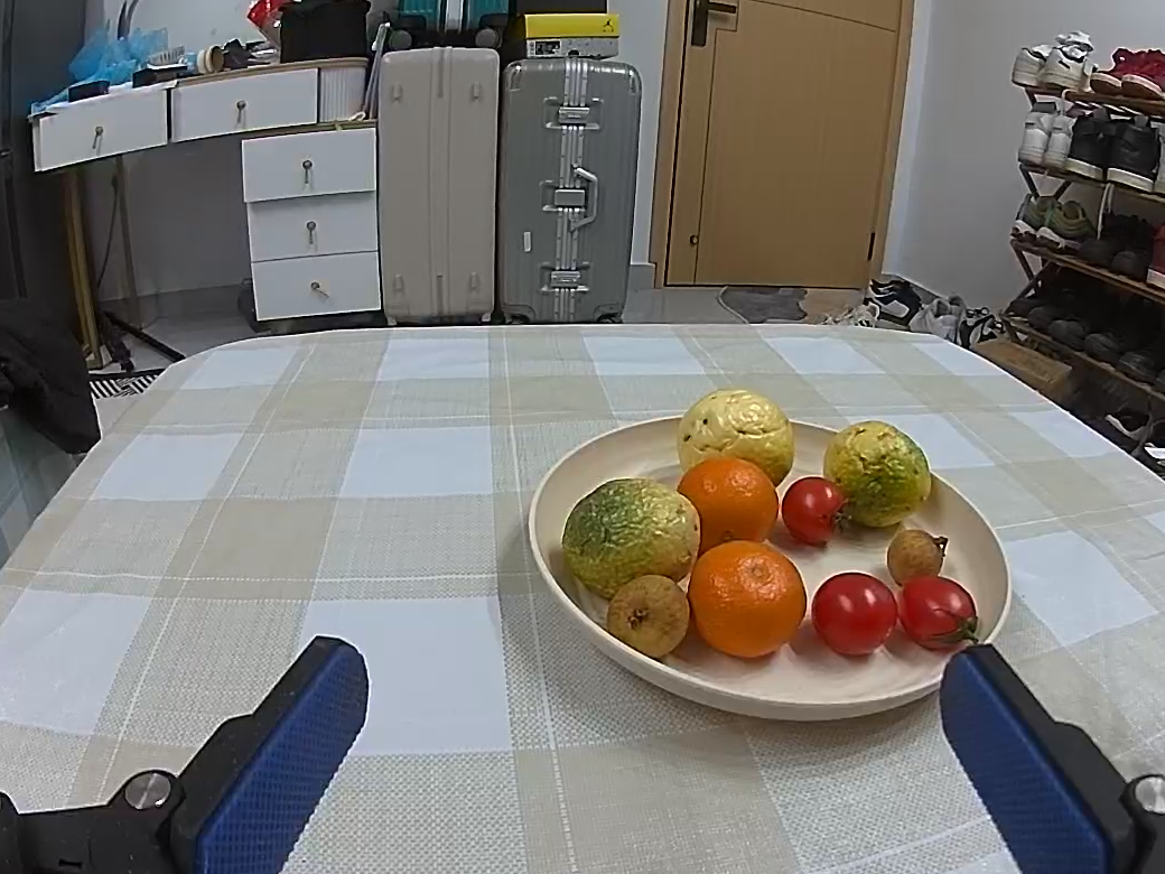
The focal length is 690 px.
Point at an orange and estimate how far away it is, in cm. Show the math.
Location: (747, 598)
Endpoints: (689, 599), (805, 599)
Size in pixels = 805 - 689 = 116 px
Actual size: about 3.9 cm
Distance from the camera = focal length * actual size / size in pixels = 690 * 3.9 / 116 = 23.2 cm
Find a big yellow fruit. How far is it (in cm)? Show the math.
Location: (735, 421)
Endpoints: (680, 424), (793, 442)
Size in pixels = sqrt((793 - 680)^2 + (442 - 424)^2) = 114 px
Actual size: about 5.1 cm
Distance from the camera = focal length * actual size / size in pixels = 690 * 5.1 / 114 = 30.9 cm
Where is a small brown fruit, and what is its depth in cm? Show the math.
Location: (648, 613)
Endpoints: (616, 593), (686, 635)
Size in pixels = sqrt((686 - 616)^2 + (635 - 593)^2) = 82 px
Actual size: about 2.7 cm
Distance from the camera = focal length * actual size / size in pixels = 690 * 2.7 / 82 = 22.7 cm
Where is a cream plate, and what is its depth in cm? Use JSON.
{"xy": [623, 452], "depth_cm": 32.9}
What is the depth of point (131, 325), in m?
1.65
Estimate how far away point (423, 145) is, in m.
1.47
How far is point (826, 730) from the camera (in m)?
0.21
